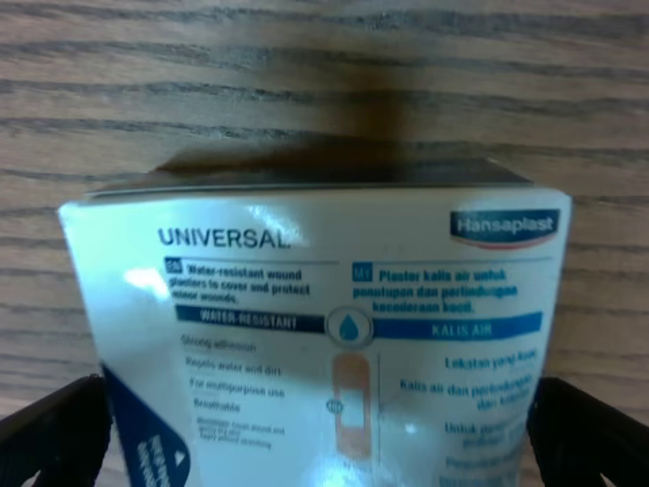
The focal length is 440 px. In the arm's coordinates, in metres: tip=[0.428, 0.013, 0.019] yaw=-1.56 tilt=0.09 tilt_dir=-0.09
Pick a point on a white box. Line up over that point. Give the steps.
White box: at (319, 310)
Going straight down, the gripper lands at: (312, 402)
Error right in the picture ~ 0.001 m
Error up in the picture ~ 0.029 m
Picture right, in the arm's axes = (cos(yaw), sin(yaw)) = (cos(-1.56), sin(-1.56)) = (0.011, -1.000)
Picture up, in the arm's axes = (-sin(yaw), cos(yaw)) = (1.000, 0.011)
Move = error right * picture right + error up * picture up = 0.001 * (0.011, -1.000) + 0.029 * (1.000, 0.011) = (0.029, -0.001) m
New position = tip + move = (0.428, 0.013) + (0.029, -0.001) = (0.457, 0.012) m
Distance to move = sqrt(0.029**2 + (-0.001)**2) = 0.029 m
Already lined up (within 0.02 m)? 0.029 >= 0.02, so no
